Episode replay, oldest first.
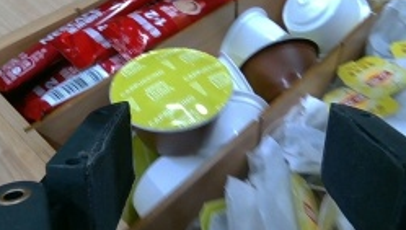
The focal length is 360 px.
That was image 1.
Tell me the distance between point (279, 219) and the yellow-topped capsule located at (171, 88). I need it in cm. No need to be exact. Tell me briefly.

Straight line: 7 centimeters.

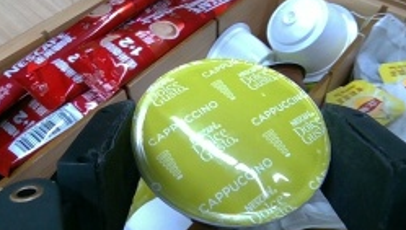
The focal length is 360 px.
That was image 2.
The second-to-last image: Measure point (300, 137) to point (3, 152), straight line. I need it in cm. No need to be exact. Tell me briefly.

It comes to 20 centimeters.

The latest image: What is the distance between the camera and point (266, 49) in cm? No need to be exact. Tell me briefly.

That's 21 centimeters.

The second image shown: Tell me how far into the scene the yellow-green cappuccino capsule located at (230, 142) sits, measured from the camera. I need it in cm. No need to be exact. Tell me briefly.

Somewhere near 8 centimeters.

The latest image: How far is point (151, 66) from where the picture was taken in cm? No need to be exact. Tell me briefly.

Close to 18 centimeters.

